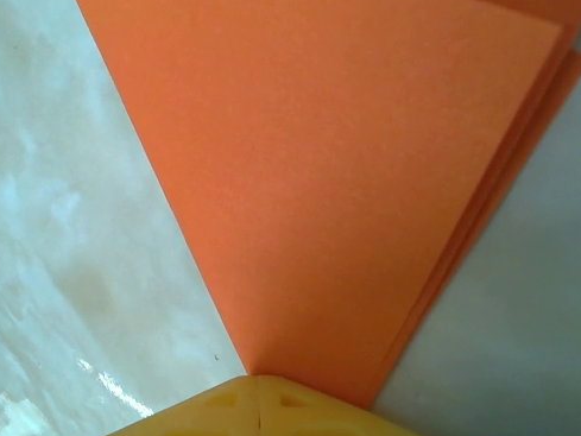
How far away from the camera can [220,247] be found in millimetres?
86

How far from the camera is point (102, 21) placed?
88mm

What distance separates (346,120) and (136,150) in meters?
0.05

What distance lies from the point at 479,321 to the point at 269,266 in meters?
0.03

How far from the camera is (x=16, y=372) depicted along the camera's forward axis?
162mm

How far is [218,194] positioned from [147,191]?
2.1 centimetres

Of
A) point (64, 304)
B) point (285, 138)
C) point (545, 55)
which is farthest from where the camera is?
point (64, 304)

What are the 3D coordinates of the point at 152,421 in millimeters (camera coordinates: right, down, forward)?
(-21, 31, 70)

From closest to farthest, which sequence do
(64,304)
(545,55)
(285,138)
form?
1. (545,55)
2. (285,138)
3. (64,304)

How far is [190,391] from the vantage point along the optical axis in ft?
0.34

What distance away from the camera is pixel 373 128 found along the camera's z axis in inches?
2.49

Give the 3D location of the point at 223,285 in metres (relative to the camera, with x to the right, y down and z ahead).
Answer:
(-0.013, 0.013, 0.088)

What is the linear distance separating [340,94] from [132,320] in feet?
0.25

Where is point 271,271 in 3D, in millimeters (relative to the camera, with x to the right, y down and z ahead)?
(-3, 9, 80)

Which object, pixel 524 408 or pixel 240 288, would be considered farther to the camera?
pixel 240 288

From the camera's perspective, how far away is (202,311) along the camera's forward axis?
0.313ft

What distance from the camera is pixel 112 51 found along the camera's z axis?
89mm

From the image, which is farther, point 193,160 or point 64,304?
point 64,304

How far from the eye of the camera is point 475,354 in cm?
6.5

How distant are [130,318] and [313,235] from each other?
6.1cm

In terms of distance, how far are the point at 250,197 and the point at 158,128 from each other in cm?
2.4

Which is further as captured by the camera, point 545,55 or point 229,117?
point 229,117

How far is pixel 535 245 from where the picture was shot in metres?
0.06
